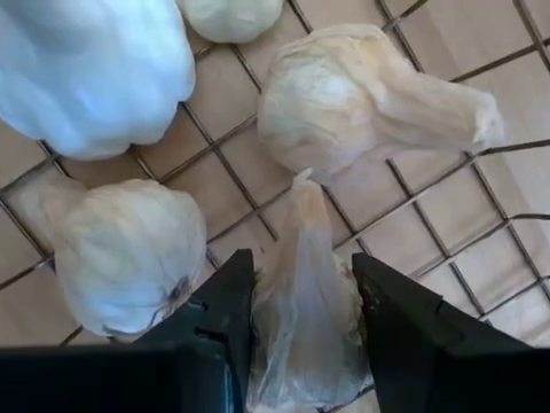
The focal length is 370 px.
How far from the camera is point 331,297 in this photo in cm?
8.6

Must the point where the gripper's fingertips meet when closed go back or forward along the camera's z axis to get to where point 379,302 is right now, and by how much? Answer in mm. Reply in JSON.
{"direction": "back", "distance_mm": 28}

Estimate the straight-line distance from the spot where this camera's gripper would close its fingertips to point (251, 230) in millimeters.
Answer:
42

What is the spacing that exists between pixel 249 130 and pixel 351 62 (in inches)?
2.02

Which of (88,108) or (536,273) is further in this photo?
(536,273)

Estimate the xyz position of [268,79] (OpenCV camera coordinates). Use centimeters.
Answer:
(-0.2, -3.7, 11.0)

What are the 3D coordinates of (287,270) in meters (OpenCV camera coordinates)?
(0.003, 0.015, 0.087)

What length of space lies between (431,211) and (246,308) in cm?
10.0

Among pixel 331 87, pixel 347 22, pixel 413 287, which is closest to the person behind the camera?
pixel 413 287

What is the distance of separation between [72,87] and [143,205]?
38 mm

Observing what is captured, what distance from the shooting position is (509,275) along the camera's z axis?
5.94 inches

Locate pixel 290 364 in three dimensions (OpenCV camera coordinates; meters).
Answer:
(0.004, 0.036, 0.085)

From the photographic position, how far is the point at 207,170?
0.14 meters

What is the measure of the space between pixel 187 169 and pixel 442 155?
9.8 centimetres

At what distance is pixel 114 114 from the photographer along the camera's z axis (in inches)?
4.21

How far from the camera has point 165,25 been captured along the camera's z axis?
10.5cm

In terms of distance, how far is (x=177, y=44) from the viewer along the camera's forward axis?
0.355 ft

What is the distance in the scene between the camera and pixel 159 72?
0.11m

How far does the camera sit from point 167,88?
11.1 cm

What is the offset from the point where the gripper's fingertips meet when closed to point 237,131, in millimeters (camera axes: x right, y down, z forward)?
(-24, -46, 32)

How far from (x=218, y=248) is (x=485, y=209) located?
0.11 m

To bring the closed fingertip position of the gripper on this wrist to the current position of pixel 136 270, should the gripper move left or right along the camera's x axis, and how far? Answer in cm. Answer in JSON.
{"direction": "left", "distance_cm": 5.0}

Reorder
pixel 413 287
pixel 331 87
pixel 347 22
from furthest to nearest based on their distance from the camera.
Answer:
pixel 347 22 → pixel 331 87 → pixel 413 287

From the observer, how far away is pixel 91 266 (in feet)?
0.35

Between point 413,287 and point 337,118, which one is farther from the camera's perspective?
point 337,118

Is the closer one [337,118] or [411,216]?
[337,118]

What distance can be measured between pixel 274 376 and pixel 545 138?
13.6 centimetres
